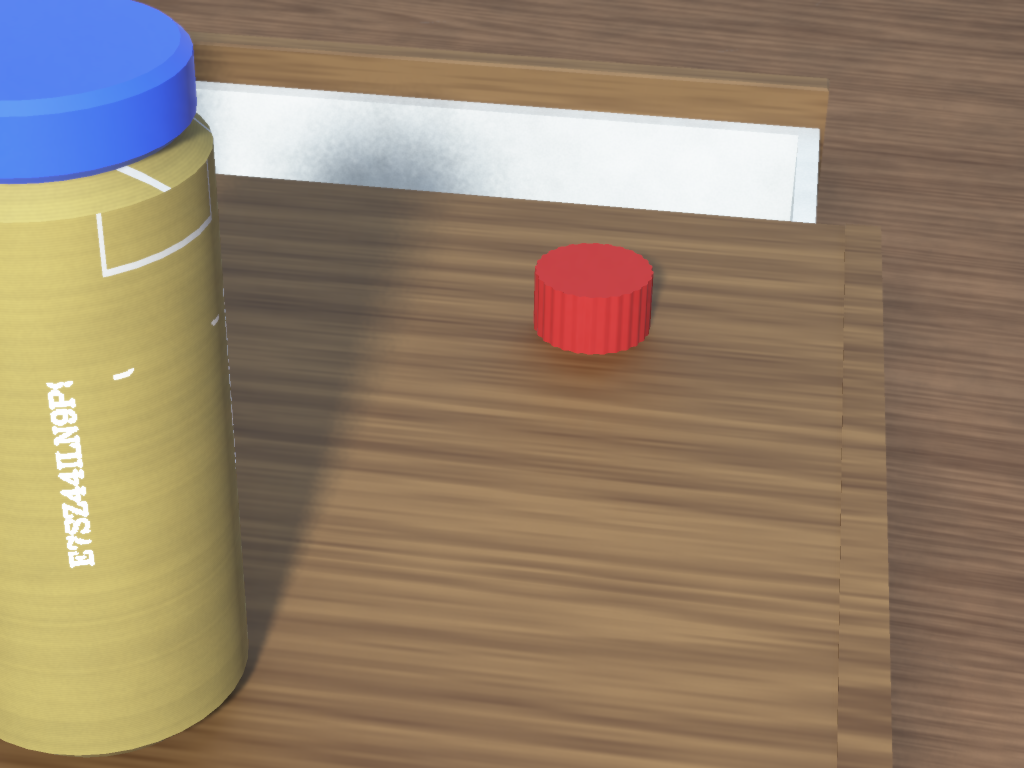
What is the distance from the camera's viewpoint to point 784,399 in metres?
0.512

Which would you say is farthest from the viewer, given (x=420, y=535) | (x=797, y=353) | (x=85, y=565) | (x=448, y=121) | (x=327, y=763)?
(x=448, y=121)

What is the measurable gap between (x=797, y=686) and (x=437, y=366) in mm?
156

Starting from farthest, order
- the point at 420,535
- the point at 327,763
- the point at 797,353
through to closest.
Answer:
the point at 797,353, the point at 420,535, the point at 327,763

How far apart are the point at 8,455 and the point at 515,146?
437mm

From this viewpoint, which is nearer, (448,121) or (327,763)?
(327,763)

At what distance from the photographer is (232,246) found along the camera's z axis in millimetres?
583

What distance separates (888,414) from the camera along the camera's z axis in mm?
1318

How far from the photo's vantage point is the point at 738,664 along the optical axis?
0.417 m

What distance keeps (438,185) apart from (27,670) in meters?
0.428

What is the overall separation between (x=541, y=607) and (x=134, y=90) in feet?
0.544

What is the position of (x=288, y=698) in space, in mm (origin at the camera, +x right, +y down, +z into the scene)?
(-47, 67, 404)

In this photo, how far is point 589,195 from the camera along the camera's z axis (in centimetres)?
76.3

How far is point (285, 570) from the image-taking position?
443 mm

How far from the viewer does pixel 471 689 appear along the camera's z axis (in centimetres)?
40.8

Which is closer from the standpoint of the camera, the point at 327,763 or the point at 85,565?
the point at 85,565

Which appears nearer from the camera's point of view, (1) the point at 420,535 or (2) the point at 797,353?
(1) the point at 420,535

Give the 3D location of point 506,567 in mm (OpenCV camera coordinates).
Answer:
(-1, 43, 445)

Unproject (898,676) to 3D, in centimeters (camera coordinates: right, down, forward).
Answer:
(21.8, 16.5, 107.9)

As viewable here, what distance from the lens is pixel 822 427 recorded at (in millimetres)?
500

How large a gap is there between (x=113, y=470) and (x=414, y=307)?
0.212 meters

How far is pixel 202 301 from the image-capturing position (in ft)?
1.145

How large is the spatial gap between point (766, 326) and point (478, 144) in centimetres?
24.3
